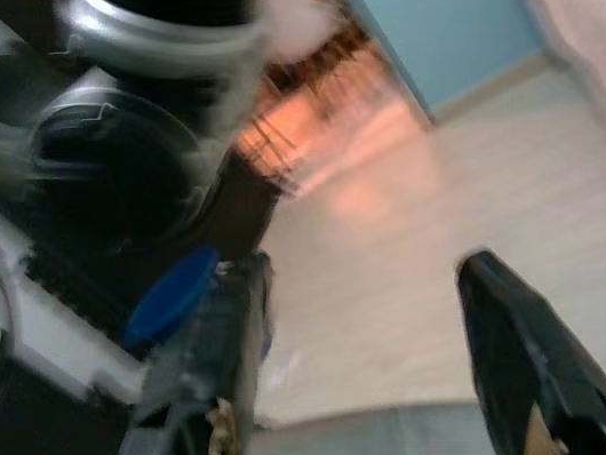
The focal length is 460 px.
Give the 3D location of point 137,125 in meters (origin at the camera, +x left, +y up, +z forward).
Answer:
(0.057, 0.035, 0.162)

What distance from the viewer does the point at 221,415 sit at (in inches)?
2.51

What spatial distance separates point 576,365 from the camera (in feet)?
0.215

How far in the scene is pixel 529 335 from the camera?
71 millimetres

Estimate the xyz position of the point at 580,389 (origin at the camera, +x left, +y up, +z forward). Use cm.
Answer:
(-3.8, -2.2, 6.3)

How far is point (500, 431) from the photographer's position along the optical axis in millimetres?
79

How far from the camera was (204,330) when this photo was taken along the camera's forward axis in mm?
73

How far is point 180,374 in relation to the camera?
0.219 ft

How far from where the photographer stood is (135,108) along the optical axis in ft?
0.538

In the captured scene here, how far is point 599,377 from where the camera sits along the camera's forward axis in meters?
0.065

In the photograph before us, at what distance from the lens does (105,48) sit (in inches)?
6.15

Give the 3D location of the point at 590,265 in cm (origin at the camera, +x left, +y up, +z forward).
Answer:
(-53.5, -7.1, 84.0)

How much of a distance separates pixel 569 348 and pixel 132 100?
0.151m

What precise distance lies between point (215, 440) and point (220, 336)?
1.4cm
